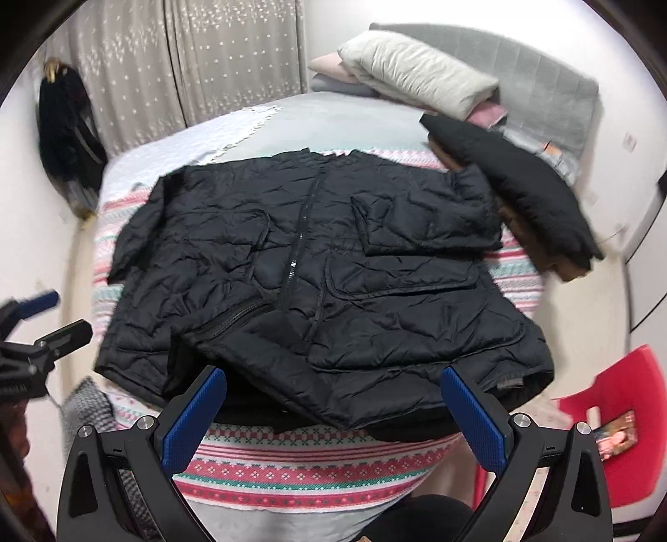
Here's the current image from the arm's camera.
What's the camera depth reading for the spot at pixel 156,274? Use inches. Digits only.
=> 12.4
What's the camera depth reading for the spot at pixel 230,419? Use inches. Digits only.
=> 8.8
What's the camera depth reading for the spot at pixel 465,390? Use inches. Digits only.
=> 3.6
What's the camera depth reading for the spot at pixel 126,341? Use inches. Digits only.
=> 9.9
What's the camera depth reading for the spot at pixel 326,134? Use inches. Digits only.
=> 30.0
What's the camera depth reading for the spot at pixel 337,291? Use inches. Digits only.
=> 12.2
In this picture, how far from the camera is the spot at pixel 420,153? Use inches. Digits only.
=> 26.1
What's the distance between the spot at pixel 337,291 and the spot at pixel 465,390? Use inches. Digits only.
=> 9.0
